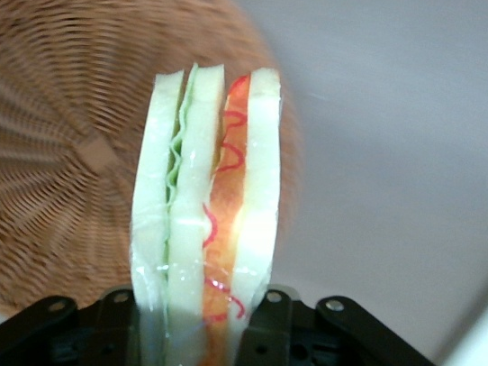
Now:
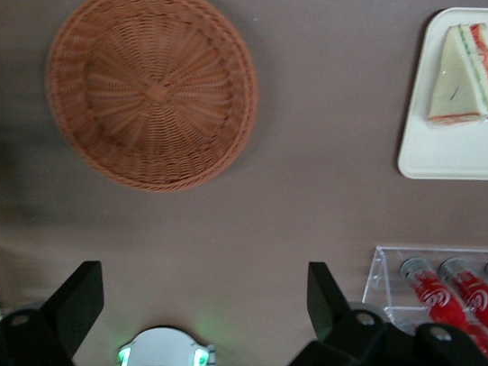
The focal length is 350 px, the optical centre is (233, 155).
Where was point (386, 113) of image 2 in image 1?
[452, 304]
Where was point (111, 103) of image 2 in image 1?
[5, 140]
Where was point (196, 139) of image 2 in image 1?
hidden
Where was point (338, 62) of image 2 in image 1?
[417, 209]
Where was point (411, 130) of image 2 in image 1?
[478, 340]
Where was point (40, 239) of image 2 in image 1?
out of view
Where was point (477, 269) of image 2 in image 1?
out of view
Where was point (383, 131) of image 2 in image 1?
[435, 327]
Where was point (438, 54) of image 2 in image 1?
out of view
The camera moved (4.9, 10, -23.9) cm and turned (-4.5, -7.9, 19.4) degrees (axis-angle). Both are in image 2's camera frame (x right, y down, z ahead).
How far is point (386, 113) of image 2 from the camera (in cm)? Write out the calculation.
Same point in image 1: (452, 304)
Lens distortion: small
Corrected for the turn = (452, 304) rotated by (4.5, 7.9, -19.4) degrees = (557, 192)
Parallax in x = 557 - 386 = 171 px
Pixels from centre = 557 - 233 = 324 px
Depth = (focal length × move right - pixels from centre × move ahead) / parallax = (350 × 4.9 - 324 × (-23.9)) / 171 = (1715 - (-7743.6)) / 171 = 9458.6 / 171 = 55.3 cm
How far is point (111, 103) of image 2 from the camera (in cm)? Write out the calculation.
Same point in image 1: (5, 140)
Lens distortion: small
Corrected for the turn = (5, 140) rotated by (4.5, 7.9, -19.4) degrees = (71, 178)
Parallax in y = 178 - 103 = 75 px
Pixels from centre = 178 - 155 = 23 px
Depth = (focal length × move down - pixels from centre × move ahead) / parallax = (350 × 10 - 23 × (-23.9)) / 75 = (3500 - (-549.7)) / 75 = 4049.7 / 75 = 54.0 cm
